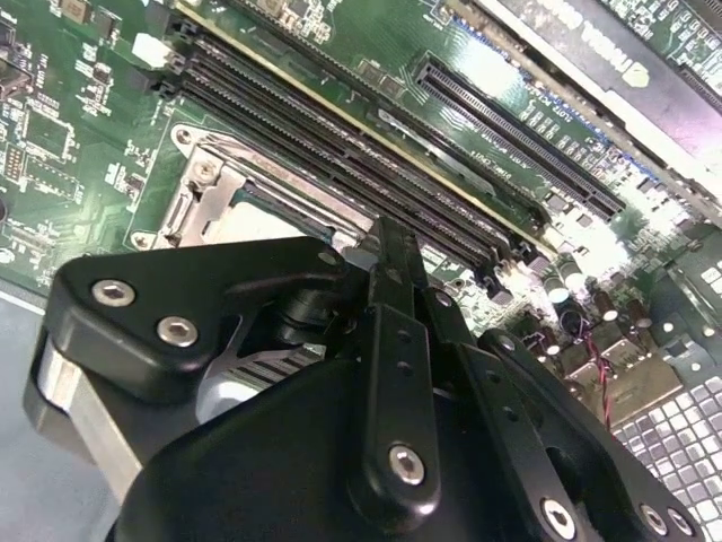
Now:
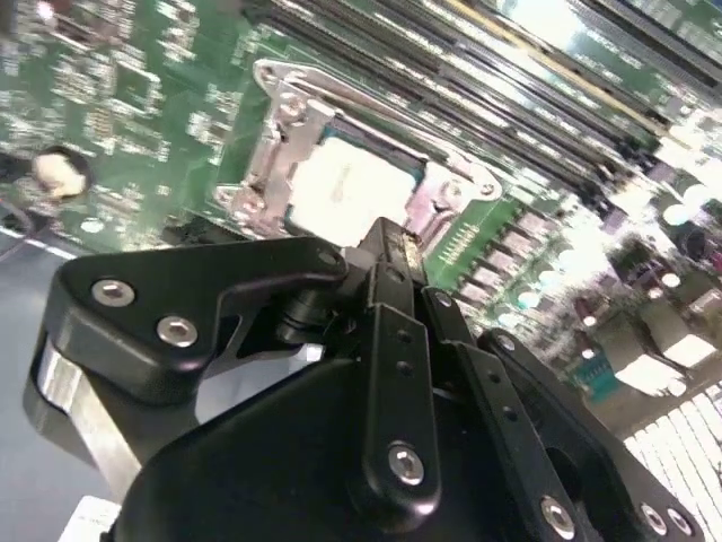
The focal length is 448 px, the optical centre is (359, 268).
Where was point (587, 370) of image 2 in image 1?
hidden
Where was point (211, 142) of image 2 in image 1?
[127, 191]
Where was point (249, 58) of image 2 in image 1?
[165, 120]
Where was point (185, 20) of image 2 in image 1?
[100, 79]
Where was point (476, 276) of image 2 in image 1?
hidden
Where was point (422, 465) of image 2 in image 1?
on the gripper
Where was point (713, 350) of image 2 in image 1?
hidden
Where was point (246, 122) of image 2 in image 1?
[161, 177]
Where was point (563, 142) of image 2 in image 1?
[458, 225]
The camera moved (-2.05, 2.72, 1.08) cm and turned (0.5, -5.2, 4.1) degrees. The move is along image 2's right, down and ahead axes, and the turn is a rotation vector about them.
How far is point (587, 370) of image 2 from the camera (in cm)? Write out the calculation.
Same point in image 1: hidden, so can't triangulate
Depth by eye ≈ 23.3 cm
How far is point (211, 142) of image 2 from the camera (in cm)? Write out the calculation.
Same point in image 1: (127, 191)
Lens distortion: small
With the camera's turn undone = (127, 191) rotated by (-0.5, 5.2, -4.1) degrees = (172, 213)
Parallax in y = 213 - 142 = 71 px
Pixels from centre = 213 - 268 = -55 px
Depth = (focal length * move down - pixels from centre * move ahead) / parallax = (448 * 2.72 - (-55) * 1.08) / 71 = (1218.56 - (-59.4)) / 71 = 1277.96 / 71 = 18.0 cm
